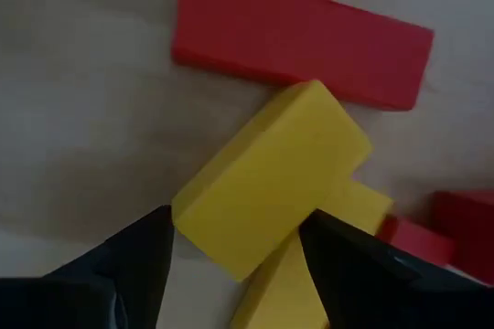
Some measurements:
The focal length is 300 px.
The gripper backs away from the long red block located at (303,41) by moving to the left.
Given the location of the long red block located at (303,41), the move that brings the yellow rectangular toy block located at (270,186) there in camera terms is 13 mm right, 47 mm up and 11 mm forward.
